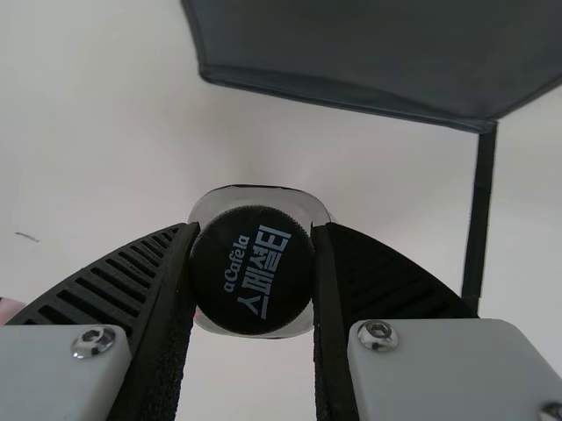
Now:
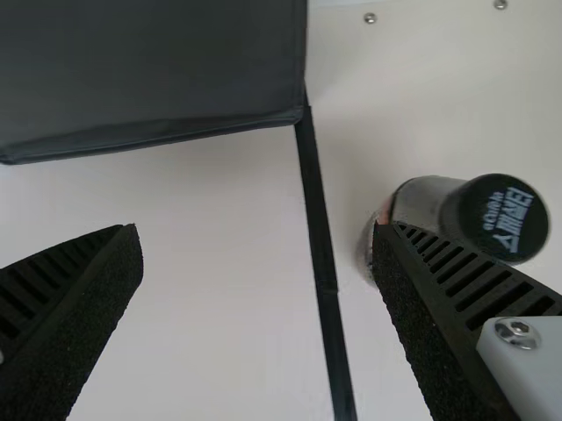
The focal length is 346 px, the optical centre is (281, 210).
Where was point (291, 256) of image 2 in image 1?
[449, 252]
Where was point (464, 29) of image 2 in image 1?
out of view
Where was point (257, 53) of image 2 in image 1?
[533, 66]
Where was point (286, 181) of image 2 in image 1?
[460, 184]
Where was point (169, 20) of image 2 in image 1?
[511, 17]
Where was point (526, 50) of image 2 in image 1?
out of view
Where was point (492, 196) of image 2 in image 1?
moved
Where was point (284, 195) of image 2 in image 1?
[456, 195]
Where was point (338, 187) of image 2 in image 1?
[505, 204]
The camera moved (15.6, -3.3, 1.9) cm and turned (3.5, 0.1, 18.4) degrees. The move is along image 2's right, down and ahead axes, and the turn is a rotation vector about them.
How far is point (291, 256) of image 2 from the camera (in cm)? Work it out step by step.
Match in image 1: (449, 252)
Lens distortion: small
Corrected for the turn = (449, 252) rotated by (-3.5, -0.1, -18.4) degrees = (457, 218)
Shift in x = 457 − 291 = 166 px
Pixels from centre = 457 − 281 = 176 px
Depth = (focal length × move right − pixels from centre × move ahead) ÷ shift = (346 × 15.6 − 176 × 1.9) ÷ 166 = (5397.6 − 334.4) ÷ 166 = 5063.2 ÷ 166 = 30.5 cm
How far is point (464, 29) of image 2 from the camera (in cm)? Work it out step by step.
Match in image 1: out of view, so can't triangulate
Depth ≈ 35.5 cm
